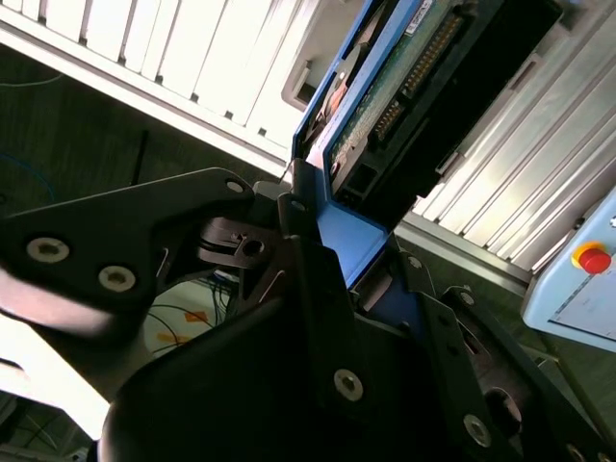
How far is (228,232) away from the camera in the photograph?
4.13 inches

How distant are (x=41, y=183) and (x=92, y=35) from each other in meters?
1.259

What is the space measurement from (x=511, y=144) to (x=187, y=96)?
35.7 centimetres

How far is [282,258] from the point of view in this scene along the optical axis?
97mm

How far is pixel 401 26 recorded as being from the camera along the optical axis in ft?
0.447

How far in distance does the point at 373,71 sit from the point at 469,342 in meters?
0.101

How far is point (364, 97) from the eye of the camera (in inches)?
5.82

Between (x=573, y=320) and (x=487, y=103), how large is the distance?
51.9cm

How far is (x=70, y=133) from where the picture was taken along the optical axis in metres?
1.279

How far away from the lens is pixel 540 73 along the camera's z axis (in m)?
0.379

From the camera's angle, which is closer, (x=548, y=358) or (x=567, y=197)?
(x=567, y=197)

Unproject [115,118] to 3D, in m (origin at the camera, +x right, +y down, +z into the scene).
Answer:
(-0.628, -0.362, 1.244)

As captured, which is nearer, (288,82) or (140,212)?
(140,212)

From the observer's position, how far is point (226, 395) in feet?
0.200

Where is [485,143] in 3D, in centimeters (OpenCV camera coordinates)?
(19.7, -9.4, 41.8)

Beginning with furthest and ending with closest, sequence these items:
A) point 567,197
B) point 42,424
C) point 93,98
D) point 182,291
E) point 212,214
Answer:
point 42,424 > point 182,291 > point 93,98 > point 567,197 > point 212,214

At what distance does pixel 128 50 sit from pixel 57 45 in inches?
2.86

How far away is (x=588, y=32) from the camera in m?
0.359

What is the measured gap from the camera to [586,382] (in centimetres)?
181.3

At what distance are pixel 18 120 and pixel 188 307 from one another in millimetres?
865

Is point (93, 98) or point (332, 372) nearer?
point (332, 372)

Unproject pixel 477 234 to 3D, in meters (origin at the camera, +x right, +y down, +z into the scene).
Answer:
(0.216, 0.007, 0.479)

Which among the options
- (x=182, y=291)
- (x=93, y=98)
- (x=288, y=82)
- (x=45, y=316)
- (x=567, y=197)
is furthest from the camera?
(x=182, y=291)
